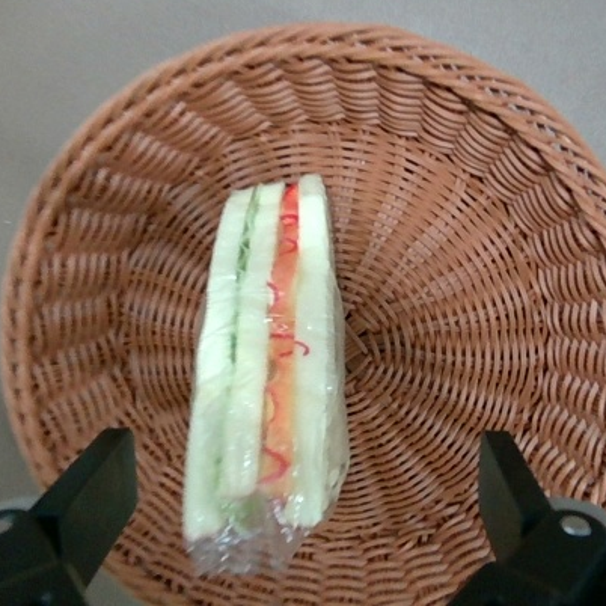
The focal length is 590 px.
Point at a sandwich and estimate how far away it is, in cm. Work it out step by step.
Location: (269, 365)
Edge pixels: (261, 566), (282, 182)
Size in pixels = sqrt((282 - 261)^2 + (566 - 182)^2) = 385 px
Actual size: about 15.2 cm
Distance = focal length * actual size / size in pixels = 590 * 15.2 / 385 = 23.3 cm
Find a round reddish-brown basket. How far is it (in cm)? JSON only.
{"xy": [502, 261], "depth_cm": 28.8}
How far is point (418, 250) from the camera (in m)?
0.29
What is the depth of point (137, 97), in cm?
24.4
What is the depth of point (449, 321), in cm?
28.9
